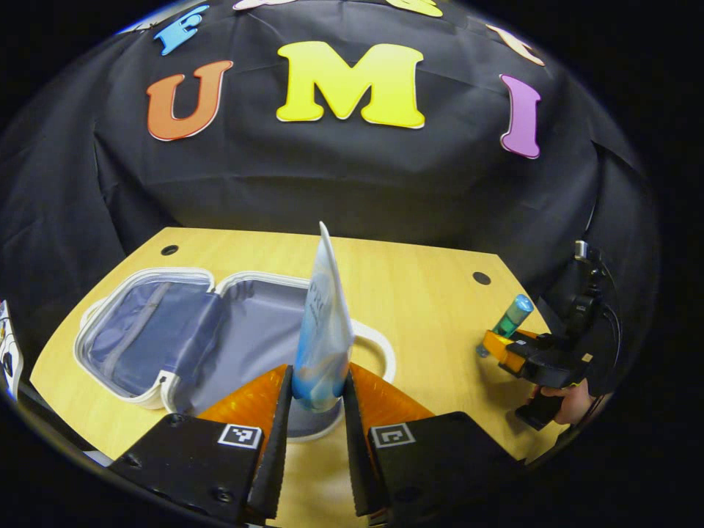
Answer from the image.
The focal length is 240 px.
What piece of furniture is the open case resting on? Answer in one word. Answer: Table
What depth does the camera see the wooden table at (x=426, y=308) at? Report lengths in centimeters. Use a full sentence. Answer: The wooden table at (x=426, y=308) lies at roughly 42.1cm from the camera.
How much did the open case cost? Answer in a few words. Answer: Can't tell from the photo
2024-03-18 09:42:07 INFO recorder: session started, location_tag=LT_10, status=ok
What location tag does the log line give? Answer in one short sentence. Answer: The location tag is LT_10.
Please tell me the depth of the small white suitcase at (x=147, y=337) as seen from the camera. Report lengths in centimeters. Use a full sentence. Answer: The distance between the lens and the small white suitcase at (x=147, y=337) is 21.9cm.
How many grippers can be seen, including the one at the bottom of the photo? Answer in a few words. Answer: Two grippers
